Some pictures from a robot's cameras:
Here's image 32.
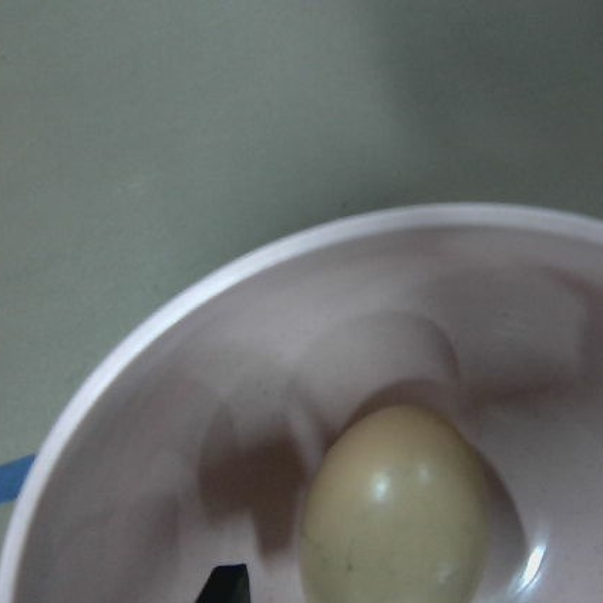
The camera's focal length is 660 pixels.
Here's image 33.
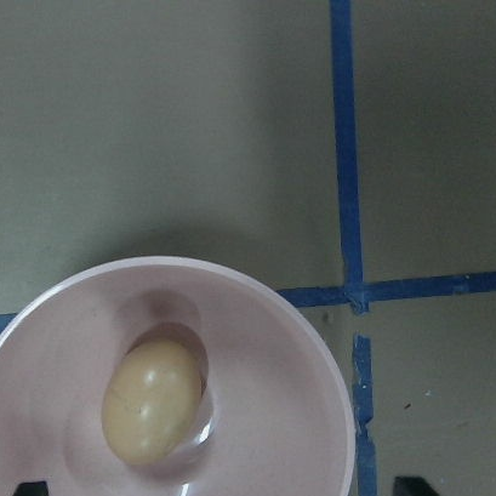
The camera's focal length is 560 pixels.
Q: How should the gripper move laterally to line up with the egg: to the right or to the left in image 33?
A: Left
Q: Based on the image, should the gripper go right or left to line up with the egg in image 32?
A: Left
